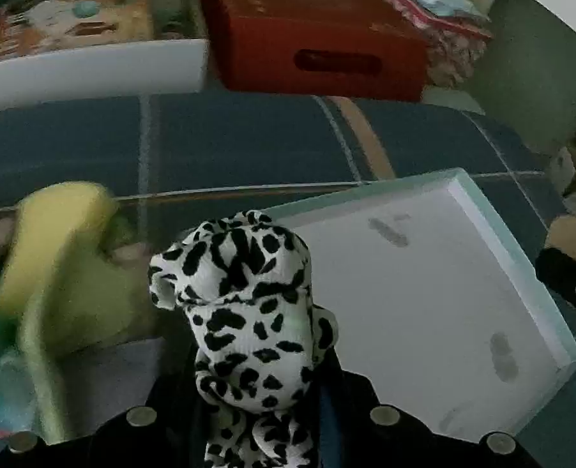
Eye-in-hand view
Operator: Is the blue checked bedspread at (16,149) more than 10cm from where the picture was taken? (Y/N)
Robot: Y
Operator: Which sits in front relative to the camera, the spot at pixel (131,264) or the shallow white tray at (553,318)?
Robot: the spot at pixel (131,264)
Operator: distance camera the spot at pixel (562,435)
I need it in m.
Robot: 0.261m
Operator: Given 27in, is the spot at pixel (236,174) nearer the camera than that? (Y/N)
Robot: Y
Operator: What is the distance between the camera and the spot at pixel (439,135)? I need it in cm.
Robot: 46.6cm
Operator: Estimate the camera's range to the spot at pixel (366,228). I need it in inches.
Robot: 13.3in
